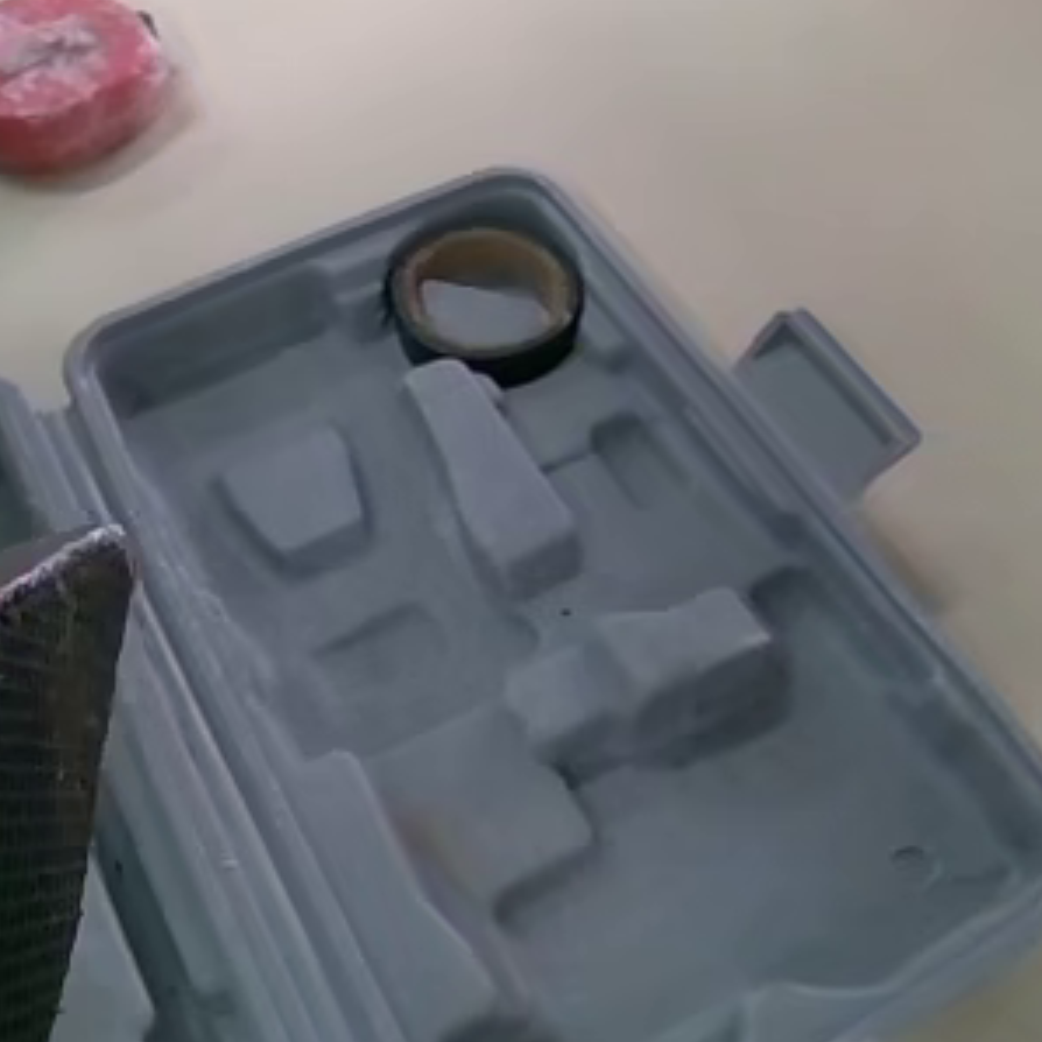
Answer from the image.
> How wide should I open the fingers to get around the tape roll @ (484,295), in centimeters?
4.5
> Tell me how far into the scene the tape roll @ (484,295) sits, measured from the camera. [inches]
12.3
